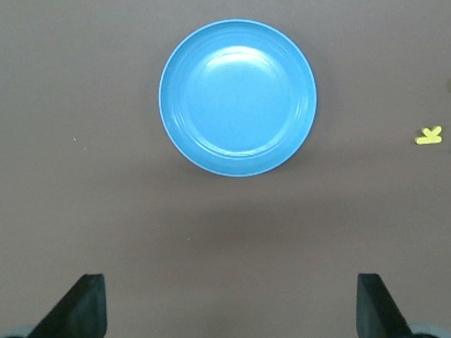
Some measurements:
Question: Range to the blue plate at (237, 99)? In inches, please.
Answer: 21.7

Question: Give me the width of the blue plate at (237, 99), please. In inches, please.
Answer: 7.7

